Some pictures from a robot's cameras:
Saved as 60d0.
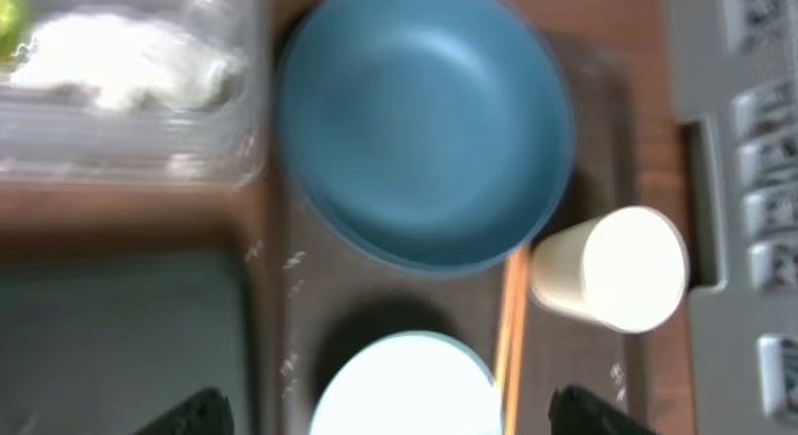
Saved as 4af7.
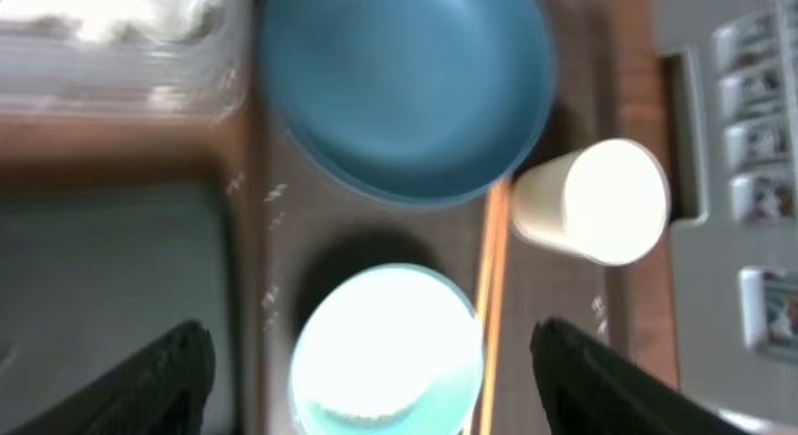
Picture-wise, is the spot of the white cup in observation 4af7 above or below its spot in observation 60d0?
above
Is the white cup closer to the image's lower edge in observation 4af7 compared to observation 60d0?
no
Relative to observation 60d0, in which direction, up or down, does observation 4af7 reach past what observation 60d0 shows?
down
